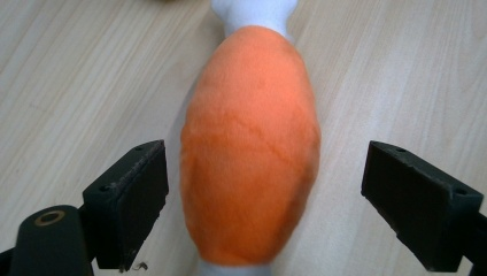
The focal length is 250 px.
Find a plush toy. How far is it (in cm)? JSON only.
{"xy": [250, 135], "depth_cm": 11.4}
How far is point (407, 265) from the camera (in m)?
0.154
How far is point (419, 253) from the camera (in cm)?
7.2
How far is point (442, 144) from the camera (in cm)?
16.7
